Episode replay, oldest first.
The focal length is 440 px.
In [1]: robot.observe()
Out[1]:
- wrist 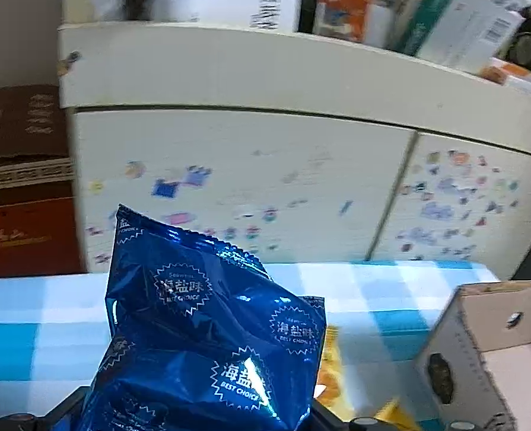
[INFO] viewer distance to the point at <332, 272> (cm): 40
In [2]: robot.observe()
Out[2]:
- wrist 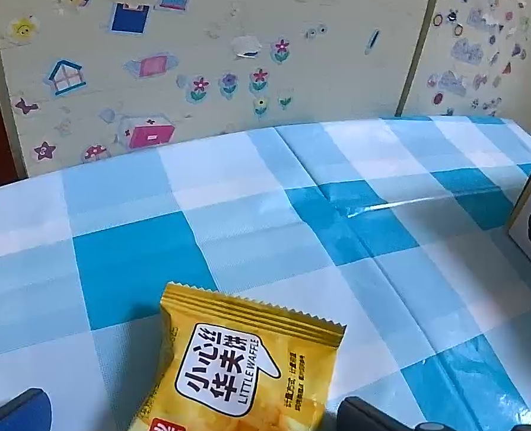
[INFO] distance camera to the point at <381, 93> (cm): 30
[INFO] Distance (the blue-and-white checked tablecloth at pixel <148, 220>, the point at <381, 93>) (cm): 20
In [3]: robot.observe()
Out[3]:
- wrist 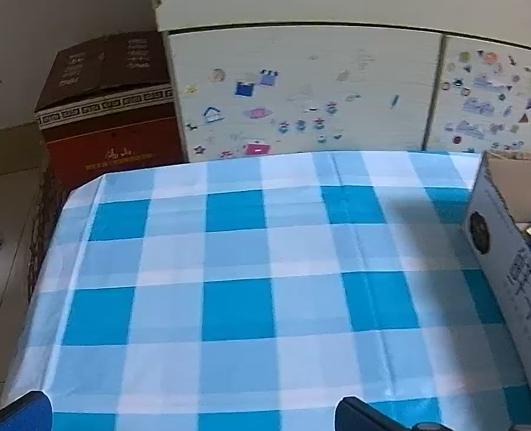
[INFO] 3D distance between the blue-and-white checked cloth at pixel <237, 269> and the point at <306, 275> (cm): 6
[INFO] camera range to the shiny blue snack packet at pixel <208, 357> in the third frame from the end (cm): 11
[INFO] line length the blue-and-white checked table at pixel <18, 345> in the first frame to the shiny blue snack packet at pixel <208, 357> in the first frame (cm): 24
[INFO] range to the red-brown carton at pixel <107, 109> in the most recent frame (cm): 59
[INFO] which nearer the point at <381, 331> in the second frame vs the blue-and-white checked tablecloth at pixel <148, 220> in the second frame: point at <381, 331> in the second frame
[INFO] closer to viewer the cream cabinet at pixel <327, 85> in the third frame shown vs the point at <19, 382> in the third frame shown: point at <19, 382> in the third frame shown
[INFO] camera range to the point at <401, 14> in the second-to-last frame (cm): 26
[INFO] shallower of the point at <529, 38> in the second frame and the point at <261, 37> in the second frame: point at <261, 37> in the second frame
